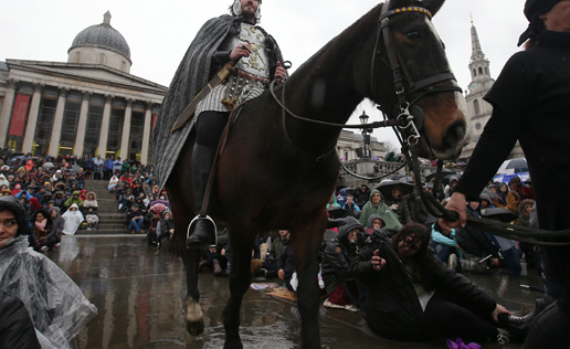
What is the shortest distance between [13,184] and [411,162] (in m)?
20.3

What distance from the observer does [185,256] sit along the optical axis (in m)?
3.99

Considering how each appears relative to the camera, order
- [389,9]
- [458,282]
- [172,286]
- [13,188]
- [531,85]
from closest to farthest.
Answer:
[531,85]
[389,9]
[458,282]
[172,286]
[13,188]

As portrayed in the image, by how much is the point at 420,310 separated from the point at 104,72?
54.8 metres

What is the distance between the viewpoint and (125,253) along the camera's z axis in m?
9.48

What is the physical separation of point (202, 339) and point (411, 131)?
2748mm

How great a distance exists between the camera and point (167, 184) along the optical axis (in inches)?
156

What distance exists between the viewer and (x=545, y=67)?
1.65m

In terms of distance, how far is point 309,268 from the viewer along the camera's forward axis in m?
2.50

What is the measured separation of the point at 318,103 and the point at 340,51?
384mm

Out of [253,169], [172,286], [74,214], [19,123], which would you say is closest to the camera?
[253,169]

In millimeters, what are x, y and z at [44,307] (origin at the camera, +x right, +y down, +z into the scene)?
(-1726, 956, 2660)

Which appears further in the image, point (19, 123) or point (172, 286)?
point (19, 123)

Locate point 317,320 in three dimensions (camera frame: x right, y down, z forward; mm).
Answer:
(226, 994, 2385)

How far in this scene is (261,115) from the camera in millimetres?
2828

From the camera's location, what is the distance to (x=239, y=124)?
299 cm

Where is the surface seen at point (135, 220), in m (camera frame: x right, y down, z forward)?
(-6.66, 2.03, 16.08)

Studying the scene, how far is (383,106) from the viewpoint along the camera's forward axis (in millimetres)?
2023

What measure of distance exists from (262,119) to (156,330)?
2407mm

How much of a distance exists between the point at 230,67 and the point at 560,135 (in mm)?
2709

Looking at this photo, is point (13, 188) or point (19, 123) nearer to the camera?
point (13, 188)

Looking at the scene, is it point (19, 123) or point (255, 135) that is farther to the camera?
point (19, 123)

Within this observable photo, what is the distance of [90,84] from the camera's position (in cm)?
4811
